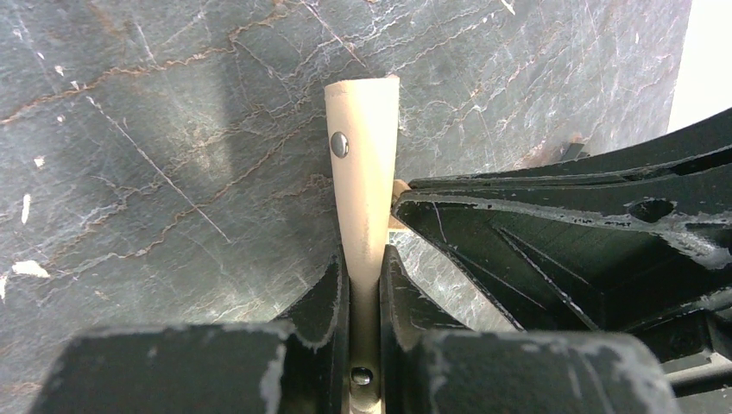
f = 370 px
At what distance from the camera does point column 558, row 245 appear?
(A) 0.120 m
(B) 0.062 m
A

Which of point column 451, row 210 and point column 584, row 209 is at the front, depth-wise?
(A) point column 451, row 210
(B) point column 584, row 209
B

Under 0.04 m from the camera, point column 60, row 60?
(A) Yes
(B) No
B

Point column 95, row 299 from point column 63, row 191, distance?
(A) 0.035 m
(B) 0.023 m
A

Find the depth of point column 63, row 191.
(A) 0.029 m
(B) 0.054 m
(C) 0.103 m
C

